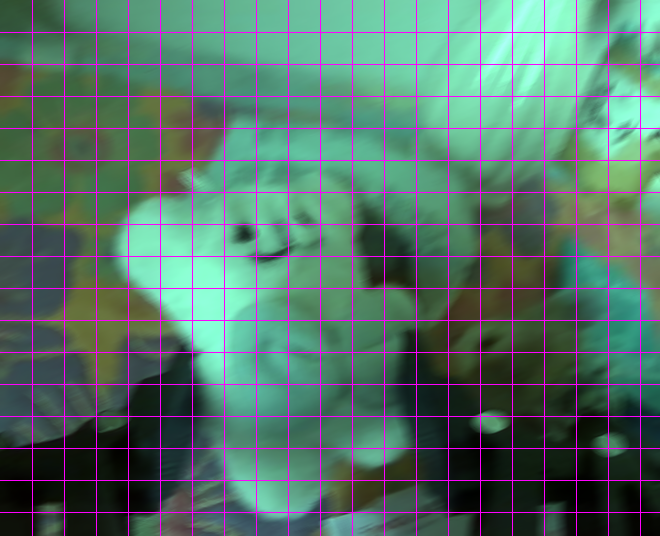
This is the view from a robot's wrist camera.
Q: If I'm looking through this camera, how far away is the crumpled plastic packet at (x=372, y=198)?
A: 0.146 meters
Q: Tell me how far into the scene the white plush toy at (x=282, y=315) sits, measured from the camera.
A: 0.091 meters
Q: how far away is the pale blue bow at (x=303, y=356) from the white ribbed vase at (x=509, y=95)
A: 0.170 meters
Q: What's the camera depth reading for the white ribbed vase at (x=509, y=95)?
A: 0.185 meters
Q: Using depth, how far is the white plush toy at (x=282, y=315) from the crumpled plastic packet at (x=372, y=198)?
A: 0.070 meters
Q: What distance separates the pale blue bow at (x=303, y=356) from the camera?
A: 0.092 meters
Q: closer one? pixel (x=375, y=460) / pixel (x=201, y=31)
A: Pixel (x=375, y=460)
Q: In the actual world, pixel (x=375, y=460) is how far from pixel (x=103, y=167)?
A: 0.168 meters
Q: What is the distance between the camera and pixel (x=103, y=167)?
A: 0.173 meters
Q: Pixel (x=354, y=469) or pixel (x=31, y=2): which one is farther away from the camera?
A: Pixel (x=31, y=2)
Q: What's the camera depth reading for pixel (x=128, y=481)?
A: 0.064 meters
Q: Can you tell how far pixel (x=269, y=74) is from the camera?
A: 0.276 meters
